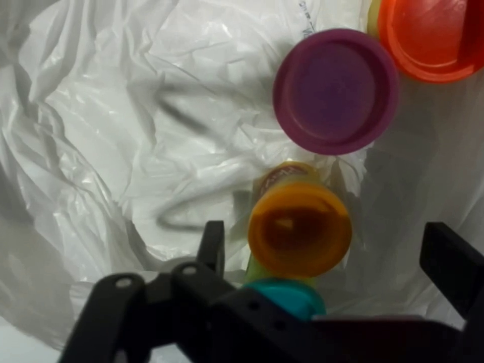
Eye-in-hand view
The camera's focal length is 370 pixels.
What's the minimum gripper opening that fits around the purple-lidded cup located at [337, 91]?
50 mm

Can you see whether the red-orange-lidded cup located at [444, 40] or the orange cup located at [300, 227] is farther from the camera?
The orange cup

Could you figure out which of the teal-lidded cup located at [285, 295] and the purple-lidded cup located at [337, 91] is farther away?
The teal-lidded cup

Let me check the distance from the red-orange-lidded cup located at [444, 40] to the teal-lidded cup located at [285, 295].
133 mm

